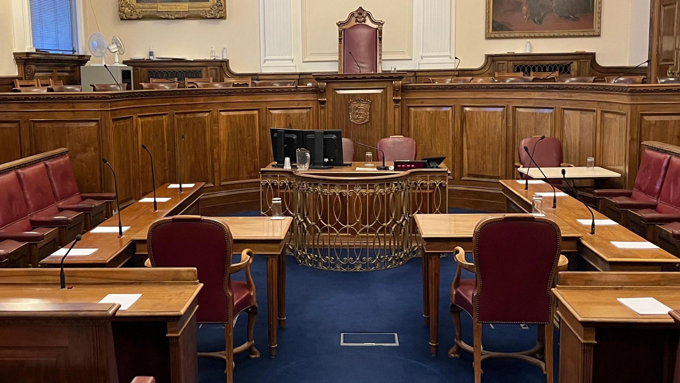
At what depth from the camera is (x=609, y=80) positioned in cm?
974

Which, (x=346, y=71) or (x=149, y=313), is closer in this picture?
(x=149, y=313)

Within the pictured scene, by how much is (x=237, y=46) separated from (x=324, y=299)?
21.4 ft

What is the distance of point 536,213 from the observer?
4.87 m

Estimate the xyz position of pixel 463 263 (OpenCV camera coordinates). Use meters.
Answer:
(0.66, 0.38, 3.83)

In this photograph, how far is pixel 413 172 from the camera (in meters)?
6.10

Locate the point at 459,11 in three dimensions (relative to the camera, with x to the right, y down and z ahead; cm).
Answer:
(182, -275, 1073)

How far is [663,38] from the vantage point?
29.9 feet

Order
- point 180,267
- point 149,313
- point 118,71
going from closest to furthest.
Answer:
1. point 149,313
2. point 180,267
3. point 118,71

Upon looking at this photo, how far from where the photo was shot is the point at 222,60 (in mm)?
10737

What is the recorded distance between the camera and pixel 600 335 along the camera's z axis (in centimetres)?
311

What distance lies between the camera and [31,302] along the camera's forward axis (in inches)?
88.0

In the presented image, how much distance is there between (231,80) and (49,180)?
16.8 ft

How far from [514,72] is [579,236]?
22.8ft

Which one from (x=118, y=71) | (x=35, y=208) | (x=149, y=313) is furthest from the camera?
(x=118, y=71)

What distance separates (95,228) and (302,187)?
6.24 ft

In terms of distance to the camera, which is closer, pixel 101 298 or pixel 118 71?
pixel 101 298

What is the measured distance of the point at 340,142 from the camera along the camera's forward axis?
6277 mm

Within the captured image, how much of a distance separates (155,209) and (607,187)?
426cm

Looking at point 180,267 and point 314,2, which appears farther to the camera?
point 314,2

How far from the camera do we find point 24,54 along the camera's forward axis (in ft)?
27.4

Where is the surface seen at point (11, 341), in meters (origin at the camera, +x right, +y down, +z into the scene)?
(-1.02, 0.47, 2.14)

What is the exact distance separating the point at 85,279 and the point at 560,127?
232 inches
